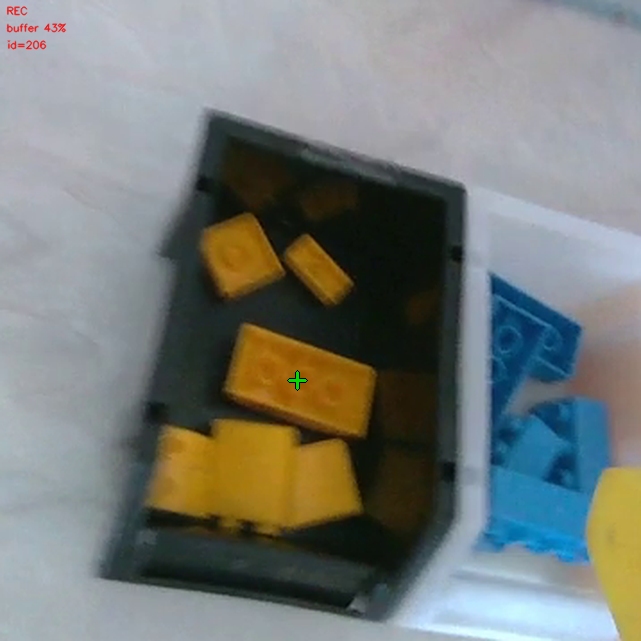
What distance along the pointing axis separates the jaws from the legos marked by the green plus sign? Close to 0.188 m.
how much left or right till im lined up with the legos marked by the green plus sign Best guess: 0.029 m right.
